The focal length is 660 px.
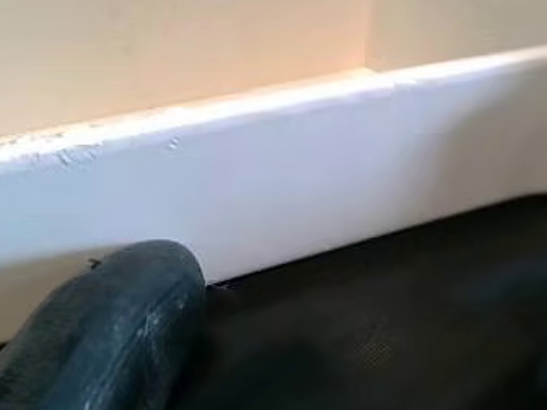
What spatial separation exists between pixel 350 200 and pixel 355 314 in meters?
0.019

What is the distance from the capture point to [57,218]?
0.087 meters

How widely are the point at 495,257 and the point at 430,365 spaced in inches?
1.02

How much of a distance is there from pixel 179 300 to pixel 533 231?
0.235ft

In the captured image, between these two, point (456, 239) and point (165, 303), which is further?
point (456, 239)

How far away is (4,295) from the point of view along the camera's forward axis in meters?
0.092

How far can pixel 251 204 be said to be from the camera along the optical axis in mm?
99

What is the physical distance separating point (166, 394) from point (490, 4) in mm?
100

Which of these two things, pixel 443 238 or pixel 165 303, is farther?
pixel 443 238

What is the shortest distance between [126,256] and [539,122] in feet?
0.239

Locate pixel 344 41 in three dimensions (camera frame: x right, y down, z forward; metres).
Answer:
(0.017, -0.038, 0.153)

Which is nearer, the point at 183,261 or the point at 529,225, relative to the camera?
the point at 183,261

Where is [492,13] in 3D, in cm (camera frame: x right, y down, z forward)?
(4.5, -3.9, 13.1)

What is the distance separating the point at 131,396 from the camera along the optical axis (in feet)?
0.234

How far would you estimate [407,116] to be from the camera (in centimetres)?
9.7

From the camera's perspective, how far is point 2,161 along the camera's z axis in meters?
0.080

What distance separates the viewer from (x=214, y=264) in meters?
0.106

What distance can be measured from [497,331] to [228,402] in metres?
0.045

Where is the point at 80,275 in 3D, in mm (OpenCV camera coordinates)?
(-22, 8, 77)

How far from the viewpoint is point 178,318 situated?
8.1 cm

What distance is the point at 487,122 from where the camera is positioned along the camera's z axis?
0.105 m
